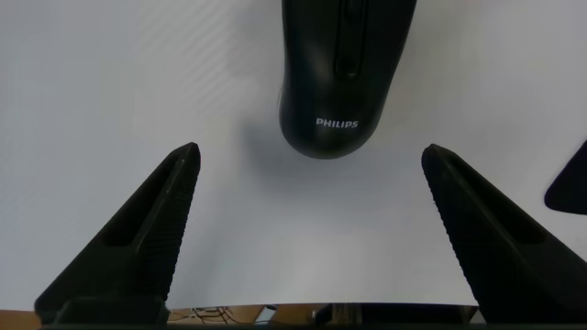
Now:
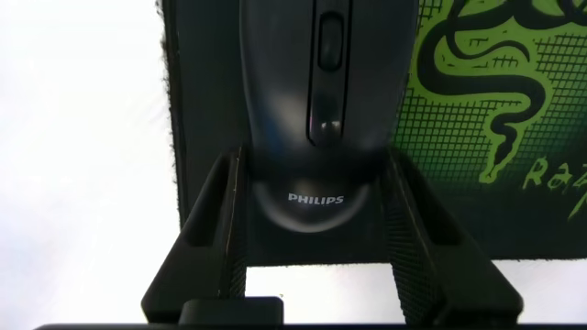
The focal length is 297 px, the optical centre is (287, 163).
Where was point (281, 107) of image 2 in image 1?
moved
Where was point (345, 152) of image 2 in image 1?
moved
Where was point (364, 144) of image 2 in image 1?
moved
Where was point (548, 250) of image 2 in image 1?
out of view
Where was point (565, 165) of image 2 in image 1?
out of view
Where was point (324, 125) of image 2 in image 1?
moved
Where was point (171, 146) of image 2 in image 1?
out of view
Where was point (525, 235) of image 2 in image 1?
out of view
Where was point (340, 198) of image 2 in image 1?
on the gripper
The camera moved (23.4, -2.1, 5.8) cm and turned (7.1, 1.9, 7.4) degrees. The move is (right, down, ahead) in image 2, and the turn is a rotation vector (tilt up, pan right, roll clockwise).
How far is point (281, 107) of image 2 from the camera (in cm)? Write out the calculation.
In image 1: it moved, so can't triangulate
Estimated depth ≈ 9.5 cm
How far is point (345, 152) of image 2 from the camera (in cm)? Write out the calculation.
In image 1: it moved, so can't triangulate
Estimated depth ≈ 10.1 cm
